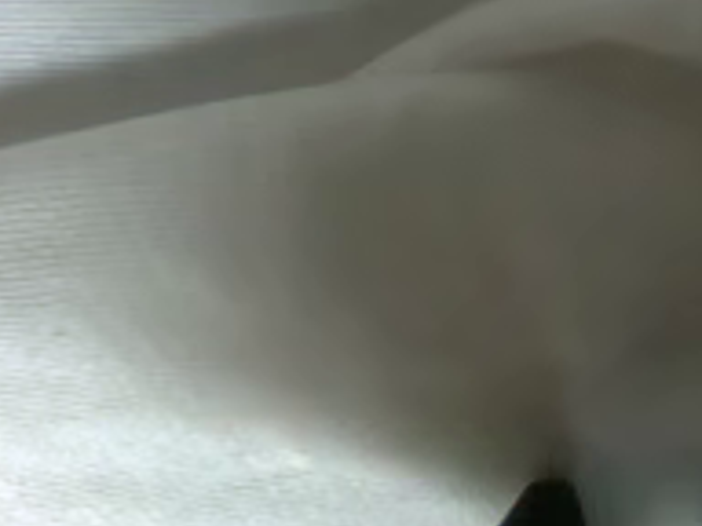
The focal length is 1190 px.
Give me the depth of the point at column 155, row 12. around 8.7 cm
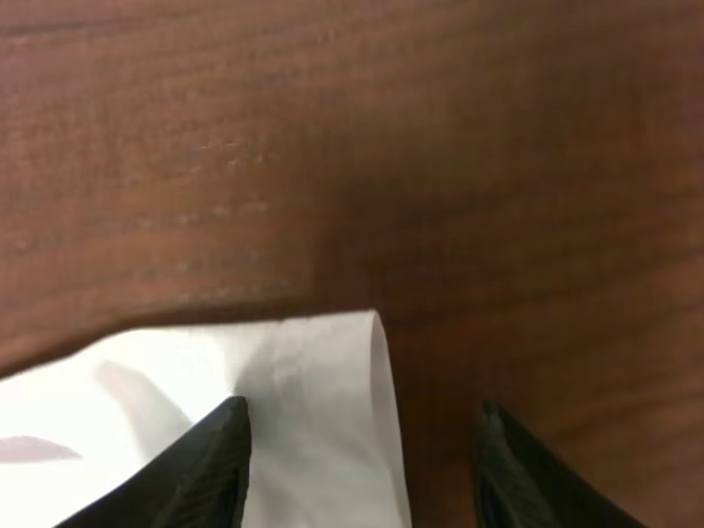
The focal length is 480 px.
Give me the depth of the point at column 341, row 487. around 9.5 cm
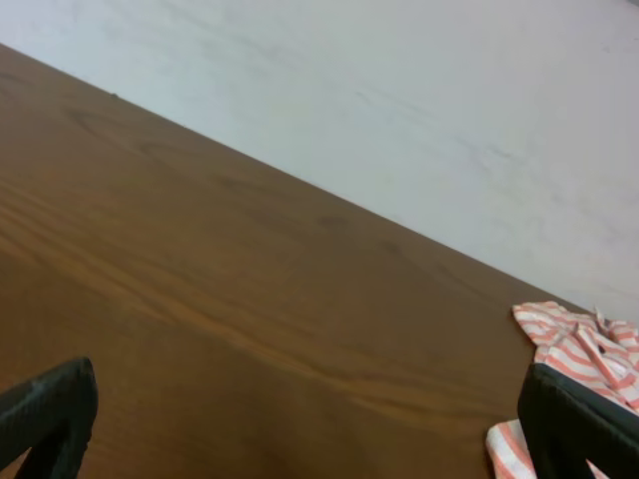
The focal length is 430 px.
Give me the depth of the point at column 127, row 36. around 56.1 cm
